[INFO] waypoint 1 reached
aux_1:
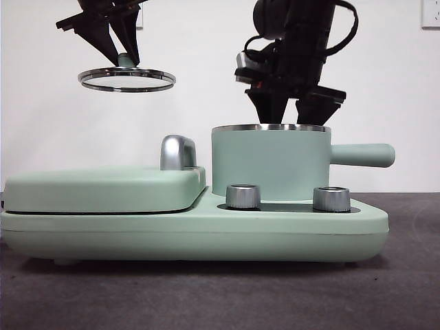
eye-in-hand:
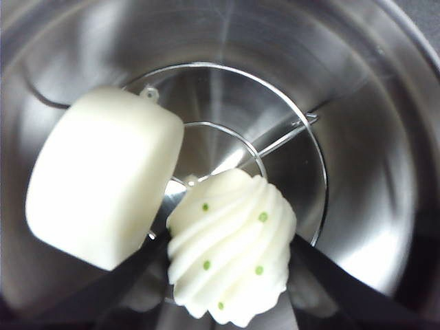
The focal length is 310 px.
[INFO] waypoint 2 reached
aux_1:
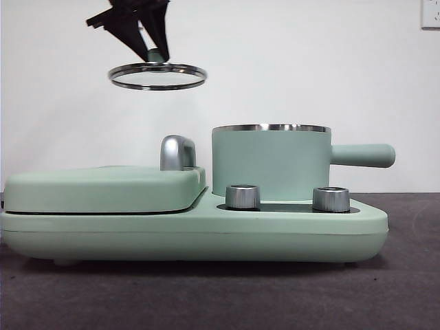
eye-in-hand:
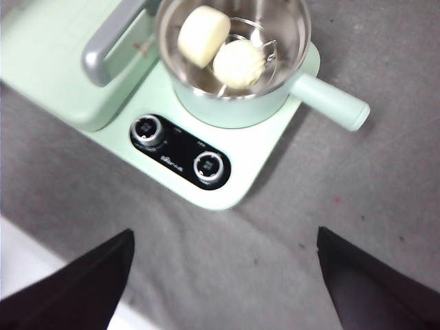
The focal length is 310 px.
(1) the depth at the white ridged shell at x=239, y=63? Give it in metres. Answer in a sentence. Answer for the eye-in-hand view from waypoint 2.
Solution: The camera is separated from the white ridged shell at x=239, y=63 by 0.325 meters.
